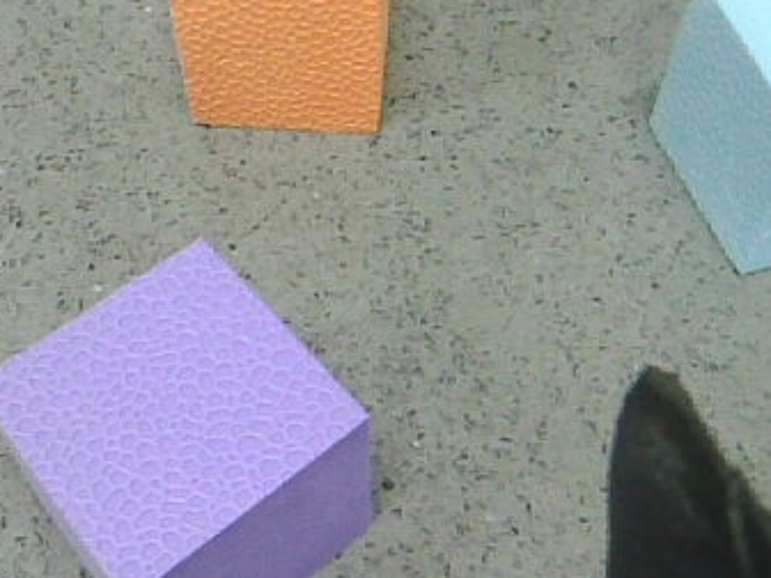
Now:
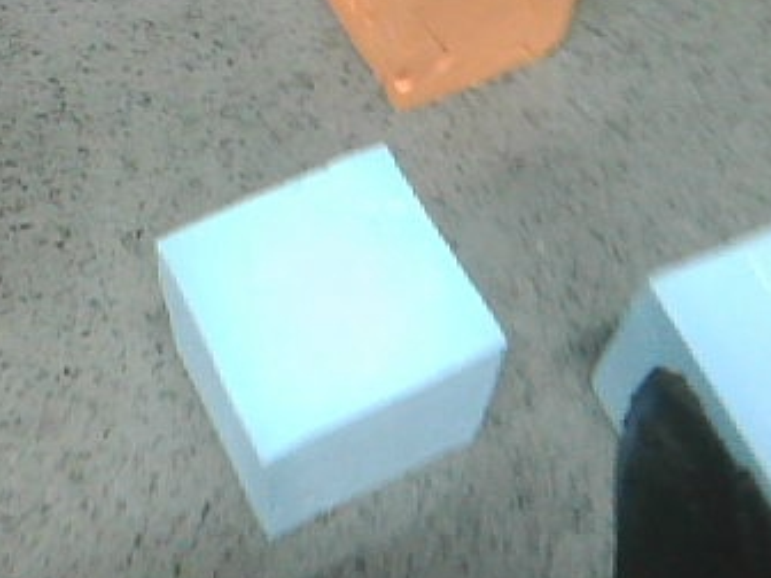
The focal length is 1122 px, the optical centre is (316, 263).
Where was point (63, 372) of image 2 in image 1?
[547, 130]
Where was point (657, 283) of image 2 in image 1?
out of view
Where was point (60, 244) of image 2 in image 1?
[542, 39]
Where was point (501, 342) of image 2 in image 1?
out of view
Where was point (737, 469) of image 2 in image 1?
on the gripper
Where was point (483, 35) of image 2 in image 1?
out of view
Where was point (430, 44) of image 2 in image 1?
out of view
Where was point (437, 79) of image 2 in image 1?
out of view
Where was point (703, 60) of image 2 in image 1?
out of view
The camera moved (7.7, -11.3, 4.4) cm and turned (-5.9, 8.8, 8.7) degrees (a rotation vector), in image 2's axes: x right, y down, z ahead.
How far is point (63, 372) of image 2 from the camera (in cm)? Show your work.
Match in image 1: (547, 130)
Lens distortion: small
With the camera's turn undone = (547, 130) rotated by (5.9, -8.8, -8.7) degrees = (343, -6)
Parallax in y = -6 - 372 = -378 px
Pixels from centre = -6 - 263 = -269 px
Depth = (focal length · move down - pixels from centre · move ahead) / parallax = (1122 · (-11.3) - (-269) · 4.4) / (-378) = (-12678.6 - (-1183.6)) / (-378) = -11495 / (-378) = 30.4 cm
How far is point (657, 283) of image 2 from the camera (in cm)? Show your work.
Match in image 1: out of view, so can't triangulate
Depth by eye ≈ 25.3 cm
